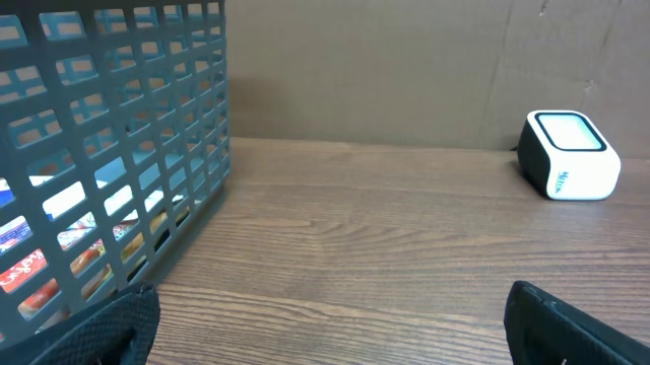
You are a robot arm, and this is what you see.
Input: What advance is still needed to bring the fingertips level with the grey basket at (114, 95)?
Output: 132 mm
Input: I want to point straight at the grey basket at (114, 95). In my camera view, up or down?
Output: up
Input: For the next grasp on the grey basket at (114, 95), shift left or shift right?
Output: left
